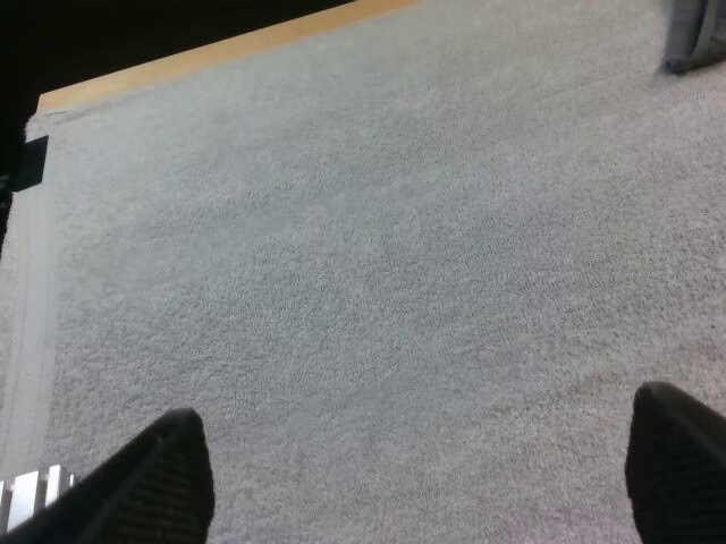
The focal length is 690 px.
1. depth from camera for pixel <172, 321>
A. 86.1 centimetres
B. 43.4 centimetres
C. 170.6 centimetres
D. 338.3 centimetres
B.
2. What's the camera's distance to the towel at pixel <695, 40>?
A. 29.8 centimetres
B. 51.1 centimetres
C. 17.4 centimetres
B.
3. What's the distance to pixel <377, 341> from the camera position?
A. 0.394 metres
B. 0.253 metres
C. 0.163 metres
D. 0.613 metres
A.
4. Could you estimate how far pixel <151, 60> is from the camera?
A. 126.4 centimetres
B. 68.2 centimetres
B.
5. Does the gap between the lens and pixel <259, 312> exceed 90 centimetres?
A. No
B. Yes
A.
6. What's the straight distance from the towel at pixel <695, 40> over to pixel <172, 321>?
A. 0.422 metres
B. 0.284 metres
A.
